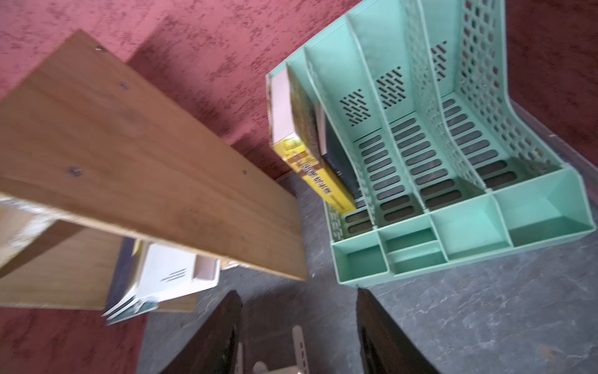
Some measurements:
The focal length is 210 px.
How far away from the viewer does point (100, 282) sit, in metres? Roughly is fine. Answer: 0.47 m
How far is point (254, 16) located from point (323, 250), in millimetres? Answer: 448 mm
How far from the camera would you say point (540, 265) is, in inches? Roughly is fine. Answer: 12 in
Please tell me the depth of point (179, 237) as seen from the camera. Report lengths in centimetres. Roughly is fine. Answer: 25 cm
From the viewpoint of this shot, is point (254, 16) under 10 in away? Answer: no
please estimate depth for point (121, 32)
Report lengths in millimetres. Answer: 343 mm
